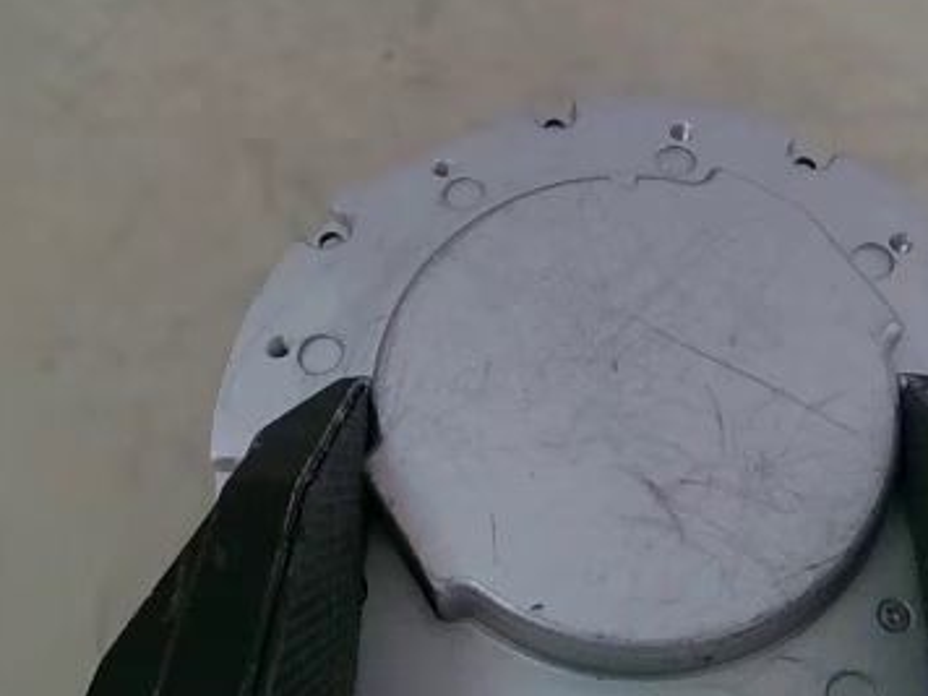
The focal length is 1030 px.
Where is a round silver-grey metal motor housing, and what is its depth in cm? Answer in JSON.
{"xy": [634, 321], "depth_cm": 10.6}
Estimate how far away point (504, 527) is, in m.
0.095
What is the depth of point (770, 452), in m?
0.098
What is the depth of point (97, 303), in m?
0.158
